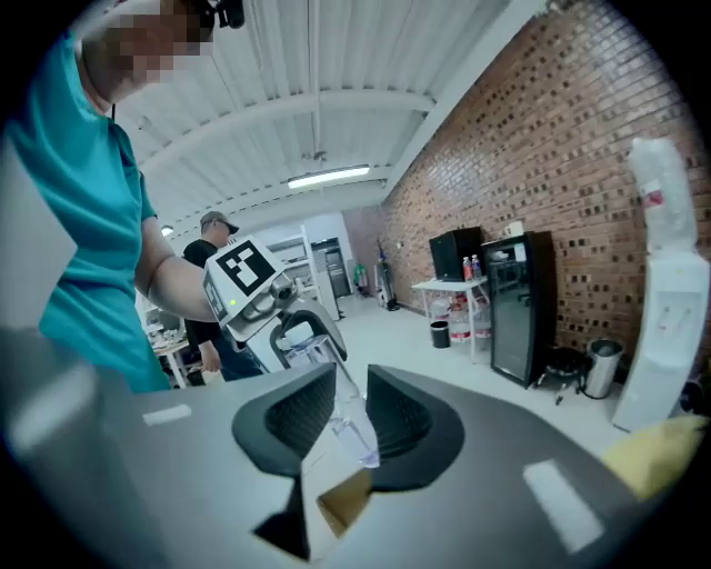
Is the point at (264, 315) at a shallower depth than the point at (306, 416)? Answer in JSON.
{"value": false}

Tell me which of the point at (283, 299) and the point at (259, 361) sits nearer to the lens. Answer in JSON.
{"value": "point at (259, 361)"}

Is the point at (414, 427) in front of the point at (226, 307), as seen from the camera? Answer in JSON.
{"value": true}

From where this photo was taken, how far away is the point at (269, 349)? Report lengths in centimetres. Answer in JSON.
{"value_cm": 16.5}

